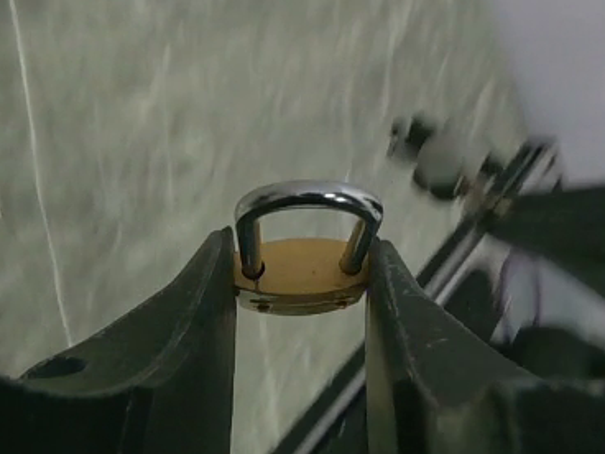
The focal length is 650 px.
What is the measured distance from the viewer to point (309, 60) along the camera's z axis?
44.4 cm

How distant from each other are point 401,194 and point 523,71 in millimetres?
250

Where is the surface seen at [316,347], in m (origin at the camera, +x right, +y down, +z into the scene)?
(0.011, 0.086, 0.474)

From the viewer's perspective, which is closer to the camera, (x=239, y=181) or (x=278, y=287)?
(x=278, y=287)

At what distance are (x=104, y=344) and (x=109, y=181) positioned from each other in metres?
0.277

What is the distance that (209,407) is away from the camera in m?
0.094

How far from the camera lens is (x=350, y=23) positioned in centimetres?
46.8

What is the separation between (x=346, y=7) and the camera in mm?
462

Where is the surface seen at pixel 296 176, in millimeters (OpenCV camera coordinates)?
(-4, -35, 445)

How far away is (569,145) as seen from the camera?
0.691 meters

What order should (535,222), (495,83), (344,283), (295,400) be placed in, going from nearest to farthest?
1. (344,283)
2. (535,222)
3. (295,400)
4. (495,83)

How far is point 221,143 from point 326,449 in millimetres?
243

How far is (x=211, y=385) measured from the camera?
95 millimetres

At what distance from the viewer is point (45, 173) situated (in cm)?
32.6

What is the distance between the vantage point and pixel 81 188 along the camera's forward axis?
34.0cm

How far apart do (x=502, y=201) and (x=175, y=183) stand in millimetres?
229

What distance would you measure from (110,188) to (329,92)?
0.180m

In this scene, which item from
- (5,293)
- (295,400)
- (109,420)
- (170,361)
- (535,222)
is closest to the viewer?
(109,420)

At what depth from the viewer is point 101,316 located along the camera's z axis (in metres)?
0.356

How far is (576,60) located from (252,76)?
0.383m

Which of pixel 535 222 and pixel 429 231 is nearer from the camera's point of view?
pixel 535 222

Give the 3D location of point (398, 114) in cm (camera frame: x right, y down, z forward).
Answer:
(7.9, -9.2, 51.7)
